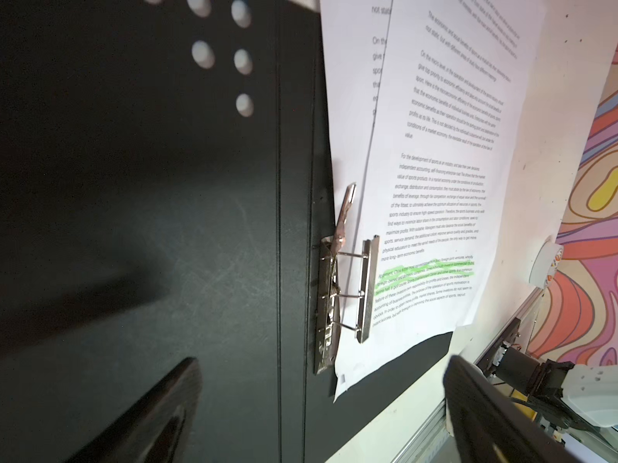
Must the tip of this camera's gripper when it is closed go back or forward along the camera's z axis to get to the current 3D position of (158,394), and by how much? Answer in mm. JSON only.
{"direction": "back", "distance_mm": 19}

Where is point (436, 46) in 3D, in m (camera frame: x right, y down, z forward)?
(0.082, -0.111, 0.162)

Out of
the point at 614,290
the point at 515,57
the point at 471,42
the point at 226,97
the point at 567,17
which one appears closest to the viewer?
the point at 226,97

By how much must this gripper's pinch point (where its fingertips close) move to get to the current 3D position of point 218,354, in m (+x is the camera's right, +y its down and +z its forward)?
(-0.048, 0.009, 0.040)

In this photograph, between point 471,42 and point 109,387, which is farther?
point 471,42

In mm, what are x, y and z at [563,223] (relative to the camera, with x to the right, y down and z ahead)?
(602, -18, 591)

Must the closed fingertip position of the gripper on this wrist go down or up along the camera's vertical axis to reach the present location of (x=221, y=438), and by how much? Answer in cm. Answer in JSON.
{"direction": "down", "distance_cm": 6.1}

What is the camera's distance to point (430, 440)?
41.3 cm

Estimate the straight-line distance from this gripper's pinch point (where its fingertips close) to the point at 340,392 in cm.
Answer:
14.0

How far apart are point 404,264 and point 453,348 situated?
232 mm

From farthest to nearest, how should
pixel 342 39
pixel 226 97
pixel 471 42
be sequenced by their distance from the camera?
pixel 471 42 → pixel 342 39 → pixel 226 97

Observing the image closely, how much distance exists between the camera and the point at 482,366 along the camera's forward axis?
0.465 m

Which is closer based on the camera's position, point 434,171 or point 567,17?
point 434,171

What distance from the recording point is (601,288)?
22.44 inches

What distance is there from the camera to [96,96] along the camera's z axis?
0.082 metres

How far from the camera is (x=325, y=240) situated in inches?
6.04

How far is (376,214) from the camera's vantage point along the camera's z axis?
0.568ft

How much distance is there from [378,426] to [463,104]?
0.311 meters

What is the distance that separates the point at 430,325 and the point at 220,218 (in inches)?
10.30

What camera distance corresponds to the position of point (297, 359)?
0.171 m

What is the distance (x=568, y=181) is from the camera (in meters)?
0.481

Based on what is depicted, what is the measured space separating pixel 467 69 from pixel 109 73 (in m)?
0.221

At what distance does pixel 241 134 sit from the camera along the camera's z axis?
10.9 centimetres

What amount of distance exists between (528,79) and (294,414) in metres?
0.364

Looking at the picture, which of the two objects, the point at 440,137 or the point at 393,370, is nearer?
the point at 440,137

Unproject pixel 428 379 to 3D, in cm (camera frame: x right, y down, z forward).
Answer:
(15.7, 18.1, 33.6)

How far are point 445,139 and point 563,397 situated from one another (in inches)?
17.58
